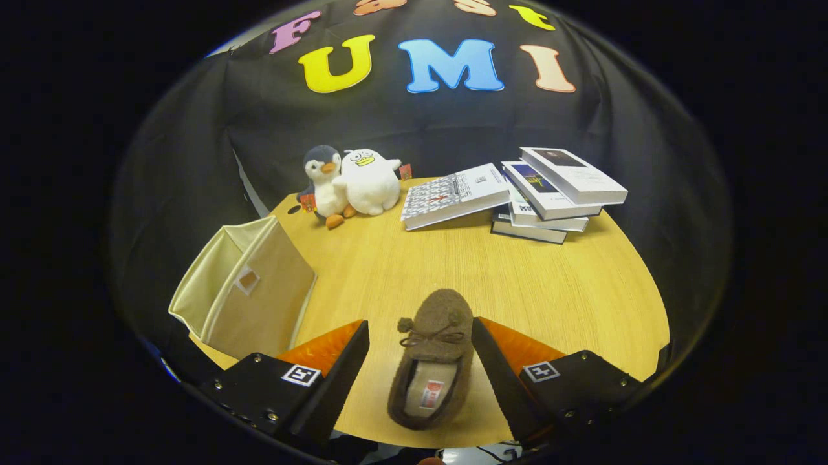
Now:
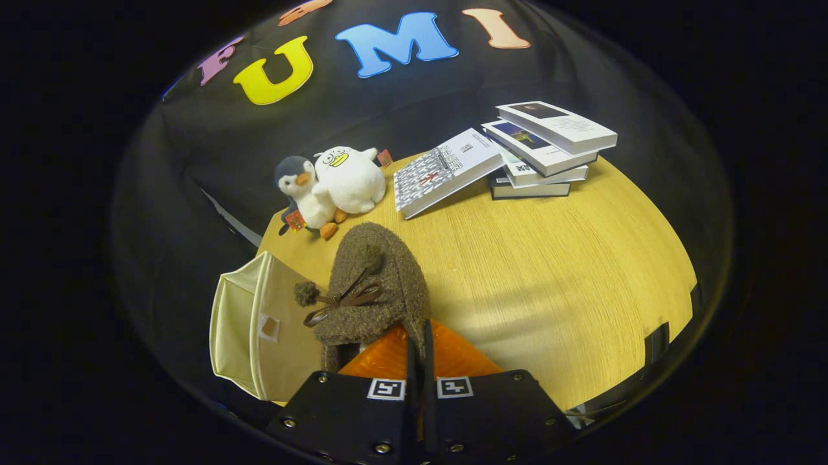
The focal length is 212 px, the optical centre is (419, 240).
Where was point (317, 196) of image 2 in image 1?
[335, 187]
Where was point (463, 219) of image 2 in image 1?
[457, 242]
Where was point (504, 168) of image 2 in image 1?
[509, 205]
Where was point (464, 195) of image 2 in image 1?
[465, 222]
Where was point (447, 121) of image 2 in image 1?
[472, 151]
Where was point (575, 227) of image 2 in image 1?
[559, 271]
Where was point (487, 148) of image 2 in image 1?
[498, 184]
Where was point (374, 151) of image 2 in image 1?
[398, 162]
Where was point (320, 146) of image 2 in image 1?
[353, 144]
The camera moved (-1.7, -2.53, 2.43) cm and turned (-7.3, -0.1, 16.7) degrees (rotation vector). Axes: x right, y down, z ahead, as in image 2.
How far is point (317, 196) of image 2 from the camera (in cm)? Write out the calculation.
Same point in image 1: (335, 187)
Lens distortion: too large to triangulate
Estimated depth ~ 45.7 cm
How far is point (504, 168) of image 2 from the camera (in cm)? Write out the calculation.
Same point in image 1: (509, 205)
Lens distortion: too large to triangulate
Estimated depth ~ 38.3 cm
